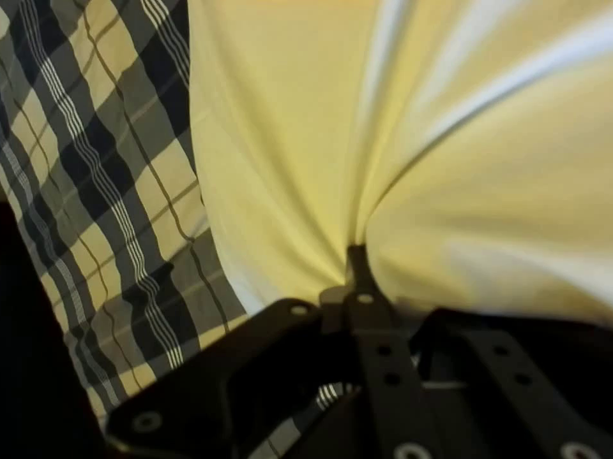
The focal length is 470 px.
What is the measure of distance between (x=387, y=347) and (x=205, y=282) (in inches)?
27.86

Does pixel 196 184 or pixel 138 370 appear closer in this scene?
pixel 196 184

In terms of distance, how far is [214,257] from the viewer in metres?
0.756

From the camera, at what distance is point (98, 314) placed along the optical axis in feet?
3.306

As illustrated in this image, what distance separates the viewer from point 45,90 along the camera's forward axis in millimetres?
929

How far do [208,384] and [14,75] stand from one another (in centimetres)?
114.7

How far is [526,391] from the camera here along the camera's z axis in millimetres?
85

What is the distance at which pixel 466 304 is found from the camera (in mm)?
120

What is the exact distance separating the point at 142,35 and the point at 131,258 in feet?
1.331

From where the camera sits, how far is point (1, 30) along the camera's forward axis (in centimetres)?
99.3

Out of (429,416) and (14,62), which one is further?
(14,62)

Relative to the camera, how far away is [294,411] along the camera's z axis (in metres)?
0.121

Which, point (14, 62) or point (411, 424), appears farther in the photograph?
point (14, 62)

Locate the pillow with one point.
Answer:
(274, 140)

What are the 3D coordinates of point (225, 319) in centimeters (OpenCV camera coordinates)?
(-13.4, 14.9, 76.8)

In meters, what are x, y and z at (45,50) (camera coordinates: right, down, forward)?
(-0.510, -0.352, 0.901)

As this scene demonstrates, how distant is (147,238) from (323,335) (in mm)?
792

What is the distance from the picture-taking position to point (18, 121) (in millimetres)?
1023
